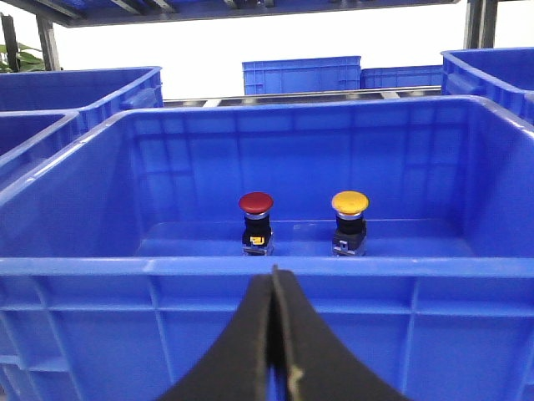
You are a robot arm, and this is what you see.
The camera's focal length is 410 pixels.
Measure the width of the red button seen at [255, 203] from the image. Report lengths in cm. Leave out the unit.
3.8
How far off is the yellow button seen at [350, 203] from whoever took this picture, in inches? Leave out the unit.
17.4
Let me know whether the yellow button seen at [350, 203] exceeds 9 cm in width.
nope
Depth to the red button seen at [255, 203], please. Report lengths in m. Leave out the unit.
0.455
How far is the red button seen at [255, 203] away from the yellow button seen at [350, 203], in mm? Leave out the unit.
102
